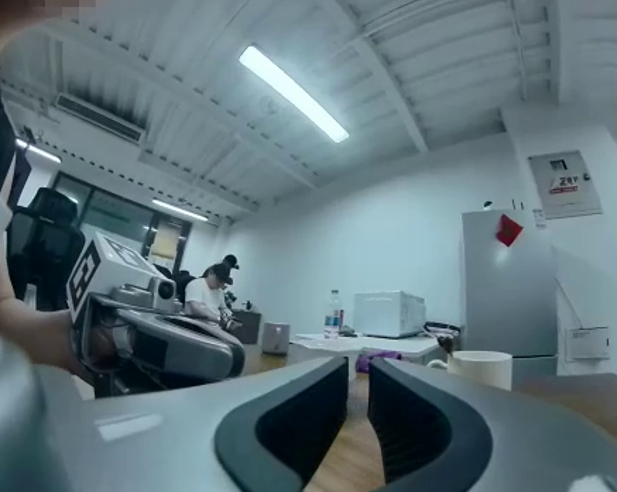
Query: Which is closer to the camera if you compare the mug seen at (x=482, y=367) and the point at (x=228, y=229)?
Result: mug seen at (x=482, y=367)
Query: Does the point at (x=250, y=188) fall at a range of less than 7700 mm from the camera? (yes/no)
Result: Yes
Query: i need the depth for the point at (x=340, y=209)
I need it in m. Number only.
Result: 2.736
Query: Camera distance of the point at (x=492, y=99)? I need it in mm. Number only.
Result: 1357
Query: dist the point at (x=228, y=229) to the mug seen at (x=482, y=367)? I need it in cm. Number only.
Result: 570.6
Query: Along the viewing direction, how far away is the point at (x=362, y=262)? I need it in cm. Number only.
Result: 224.6
